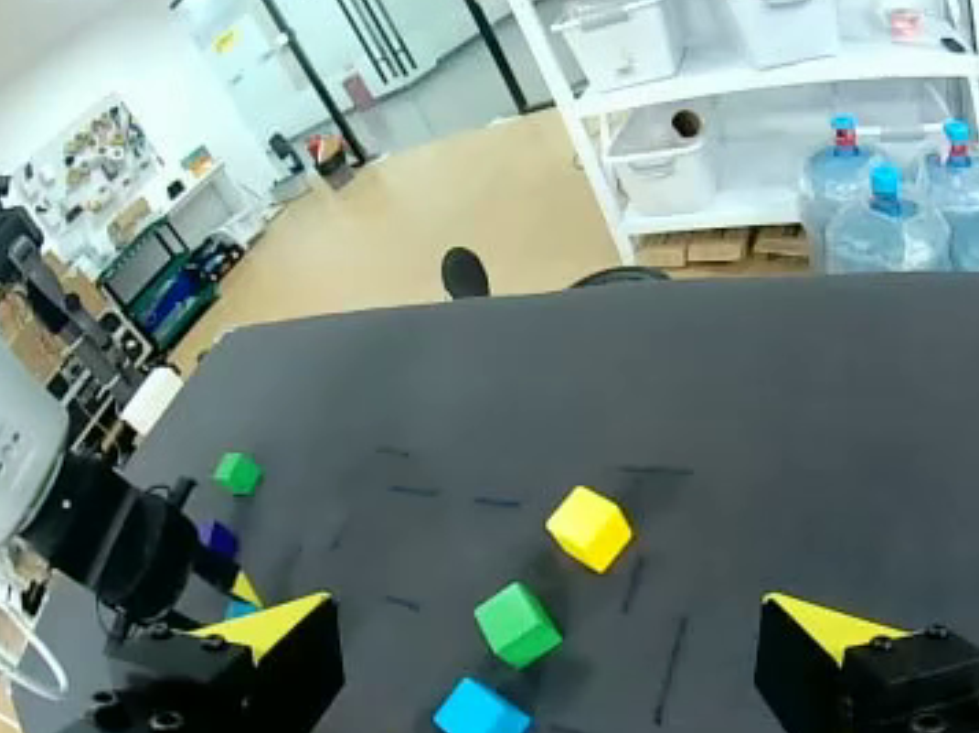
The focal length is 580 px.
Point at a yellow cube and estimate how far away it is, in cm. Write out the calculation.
Pixel: (590, 528)
Edges: (561, 502), (618, 550)
Size in pixels = √((618 - 561)² + (550 - 502)²) = 75 px
Actual size ≈ 4.0 cm
Depth = focal length × actual size / size in pixels = 580 × 4.0 / 75 = 30.9 cm
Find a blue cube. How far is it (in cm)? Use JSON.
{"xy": [475, 715], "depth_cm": 24.7}
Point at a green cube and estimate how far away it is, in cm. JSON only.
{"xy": [516, 627], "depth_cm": 27.5}
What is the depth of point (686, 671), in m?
0.256
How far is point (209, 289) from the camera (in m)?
3.489
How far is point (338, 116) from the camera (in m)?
3.713
